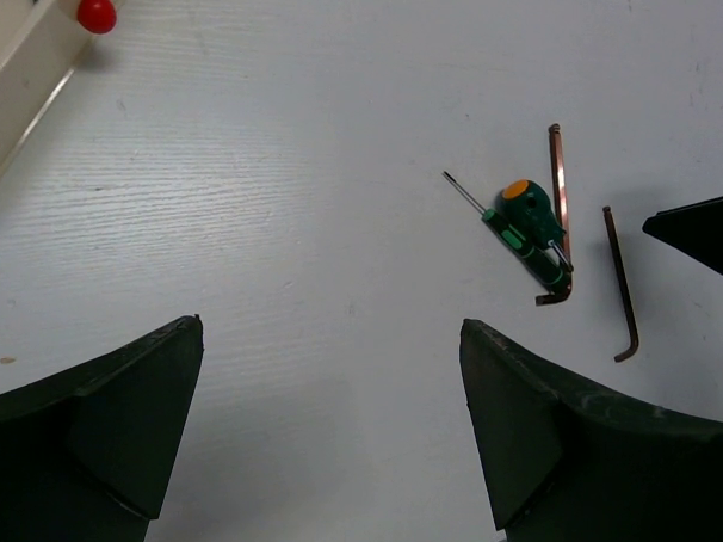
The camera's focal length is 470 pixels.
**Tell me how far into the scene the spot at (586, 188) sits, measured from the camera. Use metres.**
0.447 metres

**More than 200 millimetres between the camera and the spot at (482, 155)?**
yes

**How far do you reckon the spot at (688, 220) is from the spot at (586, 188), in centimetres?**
9.6 centimetres

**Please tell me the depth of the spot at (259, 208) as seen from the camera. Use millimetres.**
301 millimetres

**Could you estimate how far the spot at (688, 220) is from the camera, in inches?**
14.6 inches

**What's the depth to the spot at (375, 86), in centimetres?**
34.7 centimetres

